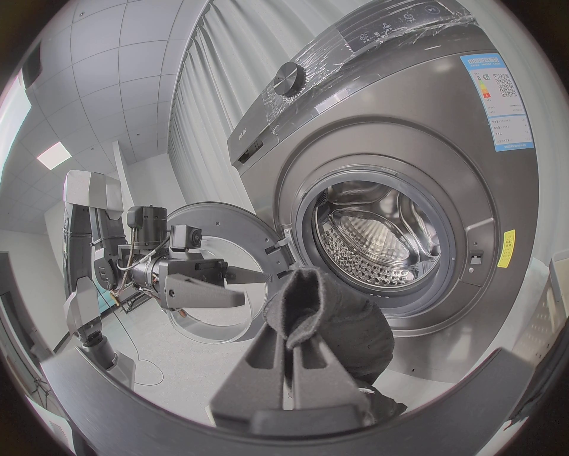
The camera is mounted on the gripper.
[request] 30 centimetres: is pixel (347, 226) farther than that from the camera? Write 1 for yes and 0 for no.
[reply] 1
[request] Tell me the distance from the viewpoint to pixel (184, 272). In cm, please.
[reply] Around 14.5 centimetres.
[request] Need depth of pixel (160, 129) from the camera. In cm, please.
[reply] Depth: 248.3 centimetres.
